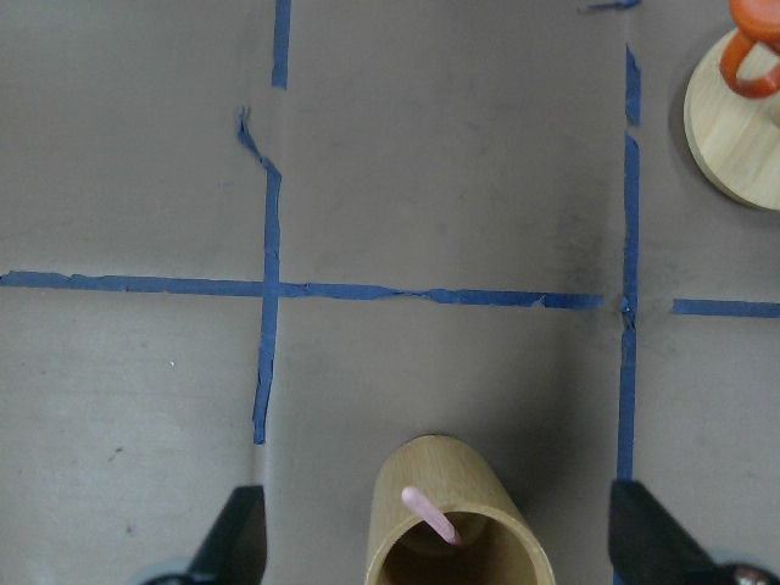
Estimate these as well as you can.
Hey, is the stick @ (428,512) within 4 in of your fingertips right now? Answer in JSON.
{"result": true}
